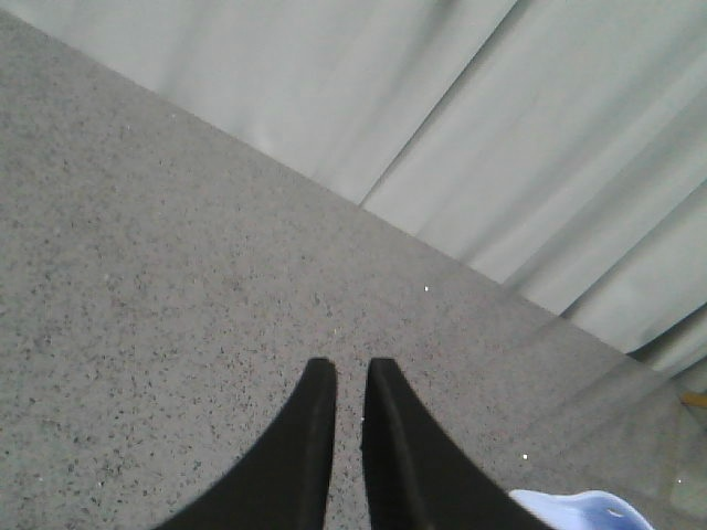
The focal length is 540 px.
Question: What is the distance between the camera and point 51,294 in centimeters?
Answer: 31.1 cm

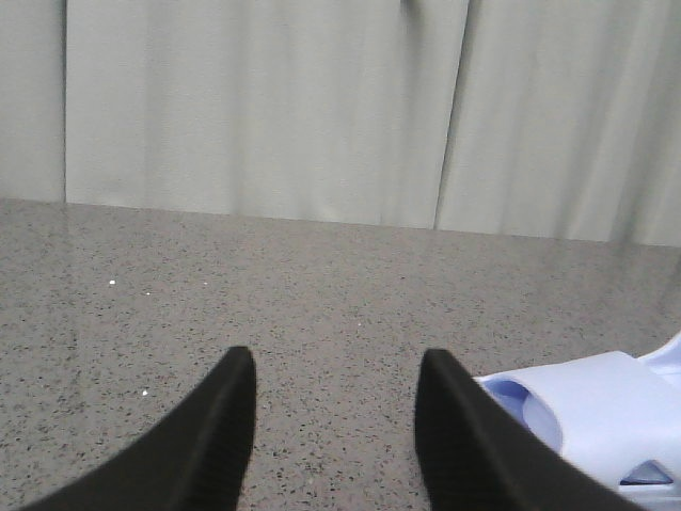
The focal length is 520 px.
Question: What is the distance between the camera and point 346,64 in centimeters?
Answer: 56.2 cm

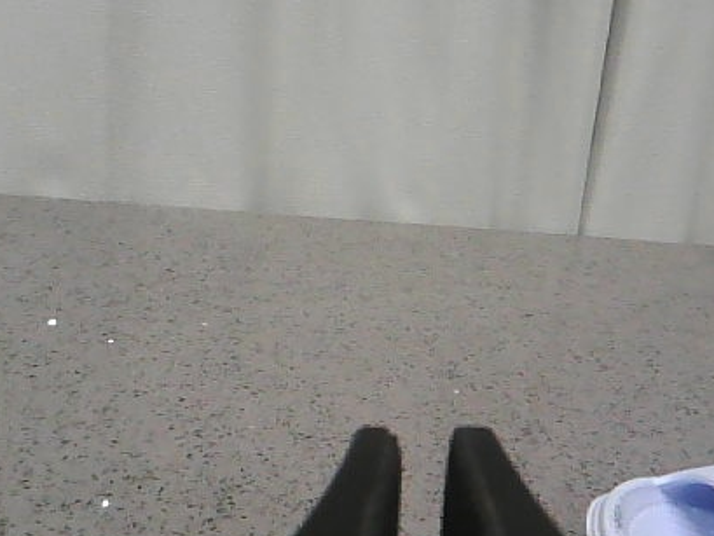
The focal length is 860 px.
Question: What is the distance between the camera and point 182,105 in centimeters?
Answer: 57.8 cm

